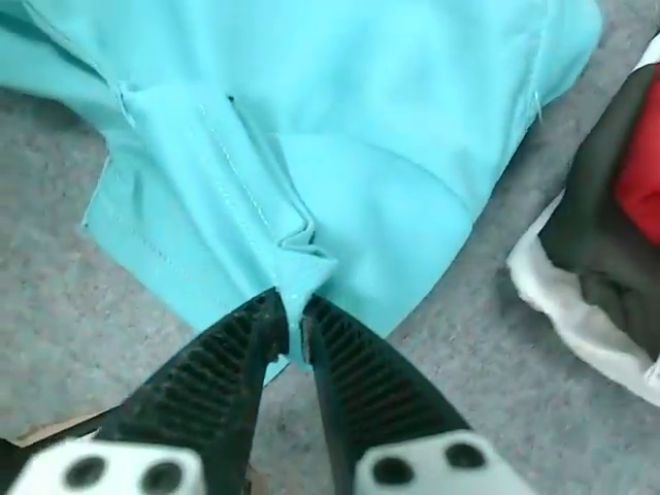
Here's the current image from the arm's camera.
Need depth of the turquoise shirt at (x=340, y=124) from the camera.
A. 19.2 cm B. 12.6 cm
A. 19.2 cm
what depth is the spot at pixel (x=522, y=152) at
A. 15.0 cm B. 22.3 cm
B. 22.3 cm
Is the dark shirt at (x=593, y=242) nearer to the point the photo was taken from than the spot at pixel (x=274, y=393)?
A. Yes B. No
A. Yes
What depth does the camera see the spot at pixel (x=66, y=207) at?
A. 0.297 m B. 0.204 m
B. 0.204 m
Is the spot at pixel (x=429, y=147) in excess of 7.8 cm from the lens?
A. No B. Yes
B. Yes
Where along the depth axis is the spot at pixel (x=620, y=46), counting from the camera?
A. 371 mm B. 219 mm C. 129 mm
B. 219 mm
